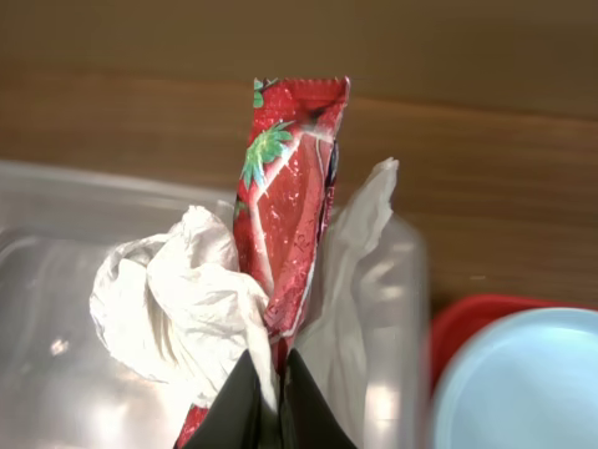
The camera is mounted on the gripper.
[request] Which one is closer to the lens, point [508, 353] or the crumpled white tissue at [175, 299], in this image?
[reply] crumpled white tissue at [175, 299]
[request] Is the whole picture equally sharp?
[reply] No, the items held in the middle are fairly sharp while the background is blurry.
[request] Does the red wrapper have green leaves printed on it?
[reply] Yes, there are green leaves printed on it.
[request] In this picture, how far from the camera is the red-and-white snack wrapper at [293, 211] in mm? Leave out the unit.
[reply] 96
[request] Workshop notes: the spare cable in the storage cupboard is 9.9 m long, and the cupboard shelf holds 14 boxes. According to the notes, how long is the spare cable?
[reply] 9.9 m
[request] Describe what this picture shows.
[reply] Black gripper fingers hold a red wrapper with strawberry pictures and some crumpled white tissue above a clear container on a brown wooden surface, with a pale blue round item and a red one at the right.
